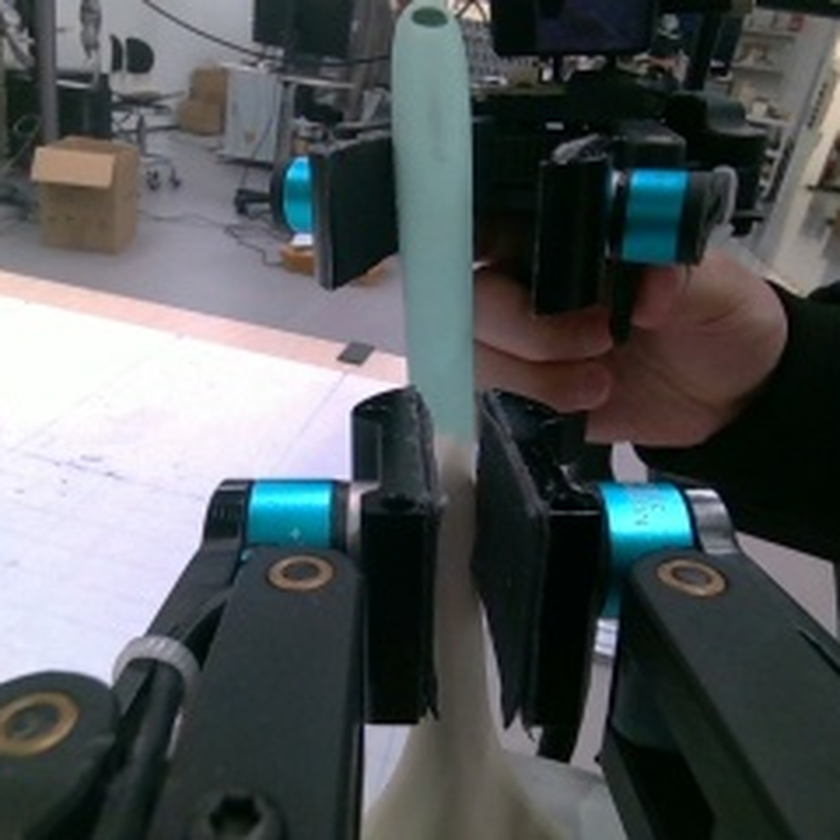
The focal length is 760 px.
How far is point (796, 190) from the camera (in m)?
4.305
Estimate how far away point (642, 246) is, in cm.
15.2
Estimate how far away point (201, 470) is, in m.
0.391
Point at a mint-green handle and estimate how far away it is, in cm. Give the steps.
Pixel: (428, 110)
Opposite edges: (401, 222), (471, 221)
Apparent span = sqrt((471 - 401)**2 + (222 - 221)**2) = 70 px
Real span ~ 1.2 cm
Depth = focal length * real span / apparent span = 760 * 1.2 / 70 = 13.0 cm
